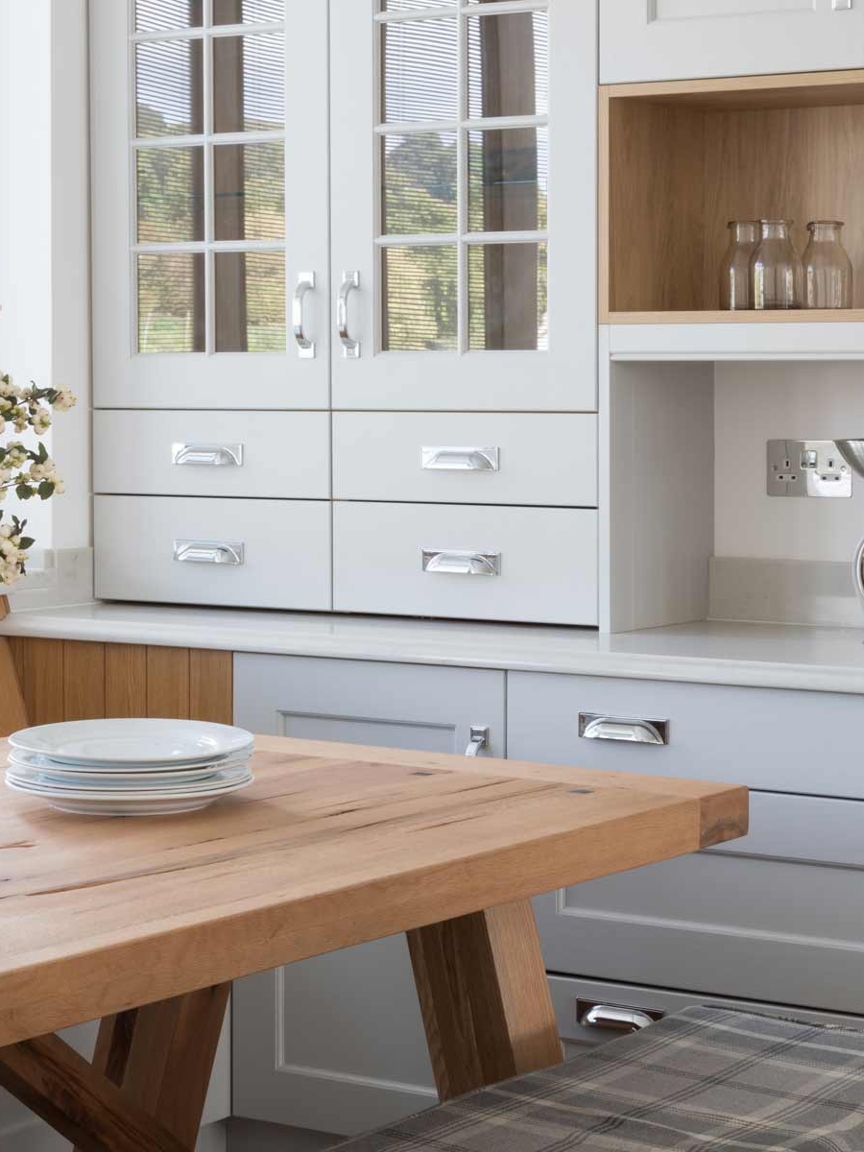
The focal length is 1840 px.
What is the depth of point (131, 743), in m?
1.922
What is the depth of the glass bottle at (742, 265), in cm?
307.6
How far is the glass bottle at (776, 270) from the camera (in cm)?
304.1
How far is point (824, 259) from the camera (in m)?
3.043
